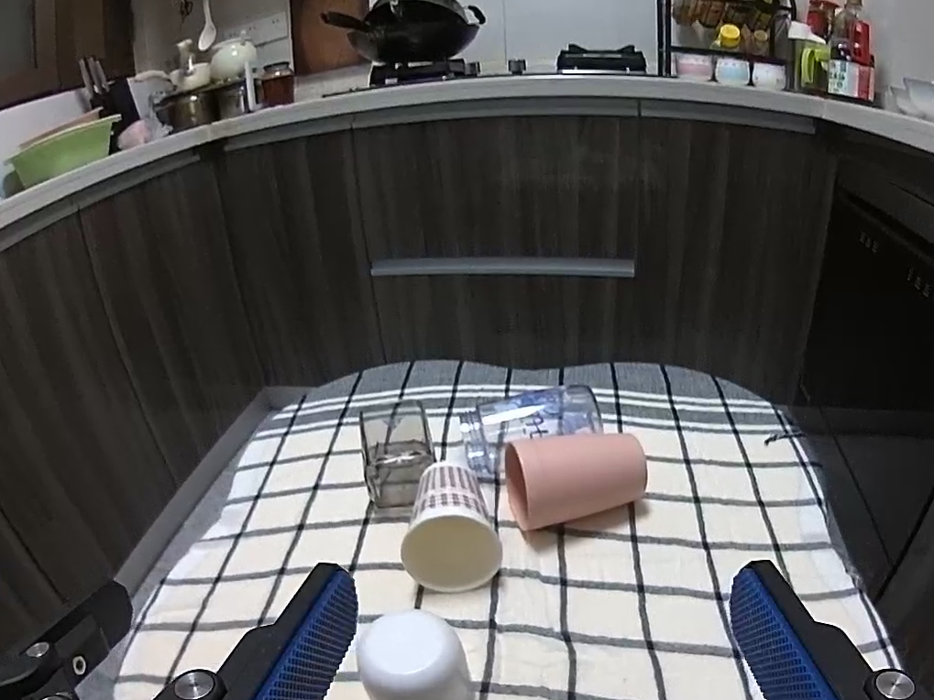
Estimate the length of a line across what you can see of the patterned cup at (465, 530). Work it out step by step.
Actual size ≈ 6.6 cm
Endpoints: (411, 515), (500, 541)
Size in the image = √((500 - 411)² + (541 - 515)²) = 93 px
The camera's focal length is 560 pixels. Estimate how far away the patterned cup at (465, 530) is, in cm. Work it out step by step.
Distance from the camera = focal length × actual size / size in the image = 560 × 6.6 / 93 = 39.7 cm
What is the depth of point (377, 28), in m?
1.021
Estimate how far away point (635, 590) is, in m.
0.406
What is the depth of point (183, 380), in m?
1.091
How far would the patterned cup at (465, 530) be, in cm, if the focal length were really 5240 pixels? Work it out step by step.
Distance from the camera = focal length × actual size / size in the image = 5240 × 6.6 / 93 = 371.9 cm
